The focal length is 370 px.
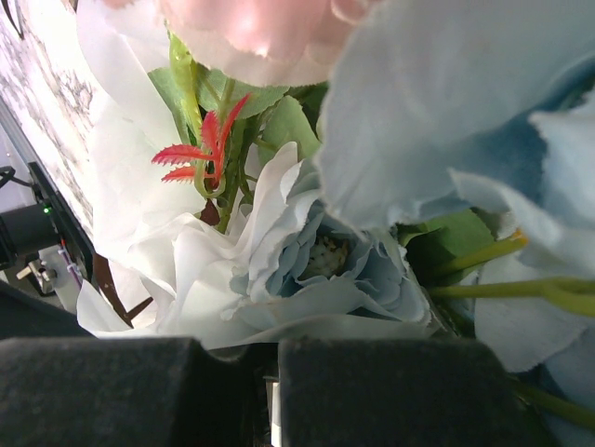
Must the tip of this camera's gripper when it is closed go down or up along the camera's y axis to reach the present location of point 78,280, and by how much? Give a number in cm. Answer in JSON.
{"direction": "down", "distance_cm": 6.8}

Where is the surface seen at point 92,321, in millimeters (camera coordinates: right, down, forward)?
(-71, 33, 123)

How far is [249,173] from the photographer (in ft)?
0.326

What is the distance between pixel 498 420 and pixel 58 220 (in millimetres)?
575

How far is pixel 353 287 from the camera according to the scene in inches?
3.06

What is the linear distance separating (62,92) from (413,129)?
35.2cm

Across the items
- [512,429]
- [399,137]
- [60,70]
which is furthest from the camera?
[60,70]

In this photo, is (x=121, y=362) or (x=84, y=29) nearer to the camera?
(x=121, y=362)

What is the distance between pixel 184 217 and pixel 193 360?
0.060 metres

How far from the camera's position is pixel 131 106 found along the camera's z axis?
101 millimetres

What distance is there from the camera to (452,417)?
2.9 cm

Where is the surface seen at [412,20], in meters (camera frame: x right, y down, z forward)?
(0.013, -0.024, 0.043)

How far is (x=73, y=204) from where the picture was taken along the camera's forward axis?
42.9 cm

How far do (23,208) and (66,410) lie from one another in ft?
1.882

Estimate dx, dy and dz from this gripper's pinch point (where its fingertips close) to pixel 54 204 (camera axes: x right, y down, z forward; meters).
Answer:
(-0.328, -0.049, 0.339)

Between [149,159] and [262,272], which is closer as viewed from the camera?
[262,272]

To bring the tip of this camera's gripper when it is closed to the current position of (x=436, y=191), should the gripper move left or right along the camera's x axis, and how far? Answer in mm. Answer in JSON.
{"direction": "right", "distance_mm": 27}

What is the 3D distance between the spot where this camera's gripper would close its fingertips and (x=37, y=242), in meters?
0.483

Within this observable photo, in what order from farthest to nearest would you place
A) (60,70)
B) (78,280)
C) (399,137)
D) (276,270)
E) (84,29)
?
(78,280), (60,70), (84,29), (276,270), (399,137)

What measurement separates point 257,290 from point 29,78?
1.450ft

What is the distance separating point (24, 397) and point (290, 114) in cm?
6.7

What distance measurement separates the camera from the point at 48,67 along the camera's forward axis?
1.023 ft

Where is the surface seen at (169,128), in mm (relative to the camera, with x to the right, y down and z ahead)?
(-37, -28, 102)

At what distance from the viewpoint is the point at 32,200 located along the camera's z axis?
1.833ft

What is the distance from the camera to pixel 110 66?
9.9cm

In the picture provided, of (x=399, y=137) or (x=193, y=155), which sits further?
(x=193, y=155)

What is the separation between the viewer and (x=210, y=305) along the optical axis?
83 millimetres
